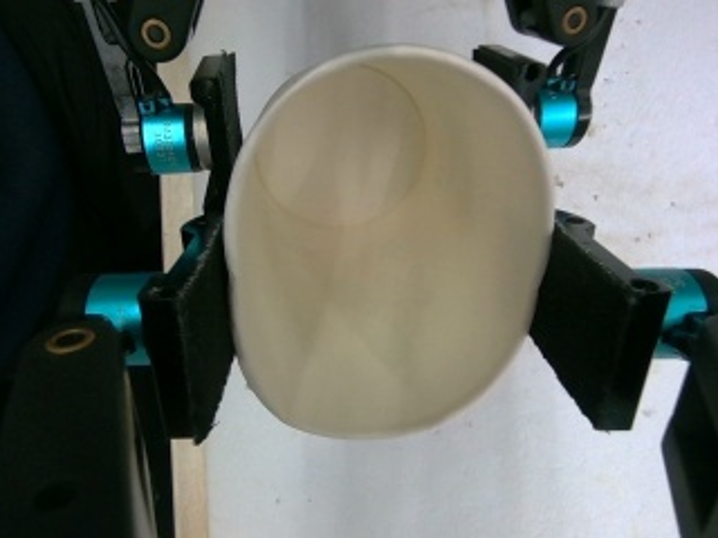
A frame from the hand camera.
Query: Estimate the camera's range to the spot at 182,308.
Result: Roughly 7.4 cm
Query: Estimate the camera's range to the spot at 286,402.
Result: Roughly 9.9 cm
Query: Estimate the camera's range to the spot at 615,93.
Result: Roughly 23.5 cm
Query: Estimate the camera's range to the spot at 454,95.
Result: Roughly 10.0 cm
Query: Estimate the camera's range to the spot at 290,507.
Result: Roughly 19.7 cm
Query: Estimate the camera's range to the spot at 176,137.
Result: Roughly 10.4 cm
